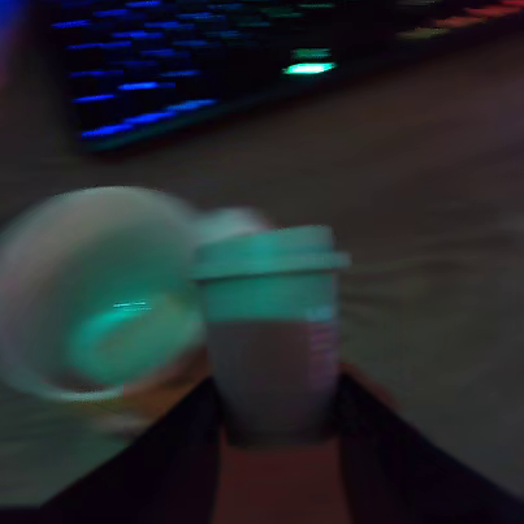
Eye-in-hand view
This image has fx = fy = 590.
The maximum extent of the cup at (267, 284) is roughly 0.041 meters.
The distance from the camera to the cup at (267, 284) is 0.104 meters.
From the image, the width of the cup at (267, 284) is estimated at 0.026 meters.
